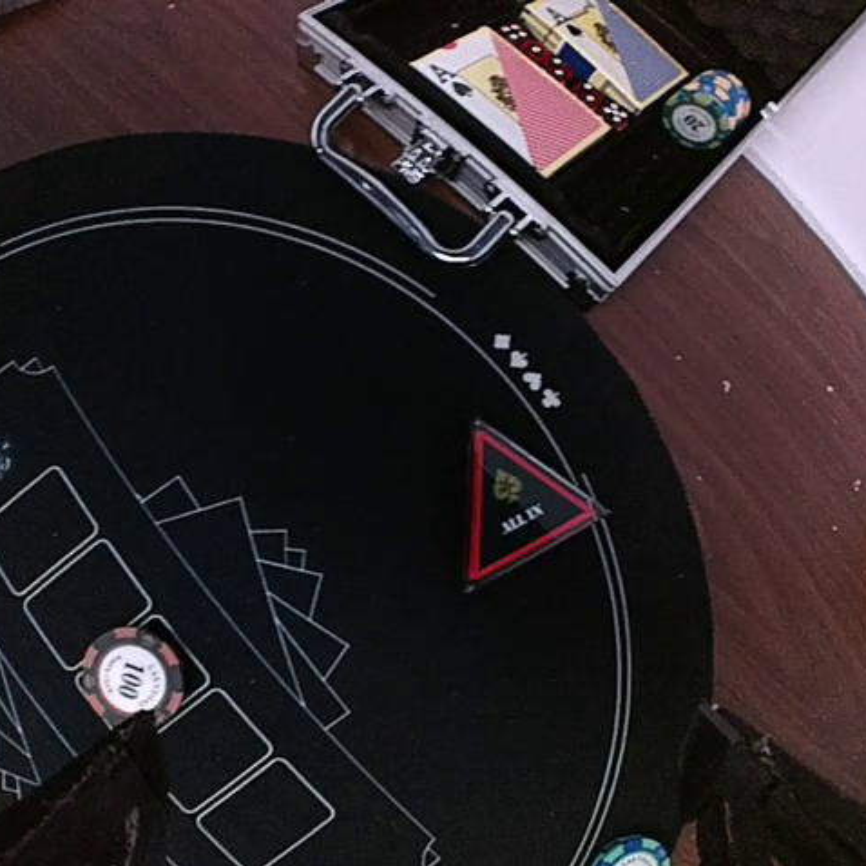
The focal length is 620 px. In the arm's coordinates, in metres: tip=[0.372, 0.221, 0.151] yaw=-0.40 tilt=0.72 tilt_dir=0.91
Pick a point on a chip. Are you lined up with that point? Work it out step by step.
Chip: pixel (131, 671)
Going straight down, the gripper lands at: (351, 673)
Error right in the image ≈ -0.084 m
Error up in the image ≈ -0.002 m
Image right, in the arm's axes = (cos(yaw), sin(yaw)) = (cos(-0.40), sin(-0.40)) = (0.921, -0.389)
Image up, in the arm's axes = (-sin(yaw), cos(yaw)) = (0.389, 0.921)
Move = error right × image right + error up × image up = -0.084 × (0.921, -0.389) + (-0.002) × (0.389, 0.921) = (-0.078, 0.031) m
Target = tip + move = (0.372, 0.221) + (-0.078, 0.031) = (0.294, 0.252) m
Distance to move = √((-0.078)² + 0.031²) = 0.084 m
Lined up (within 0.02 m)? 0.084 ≥ 0.02, so no
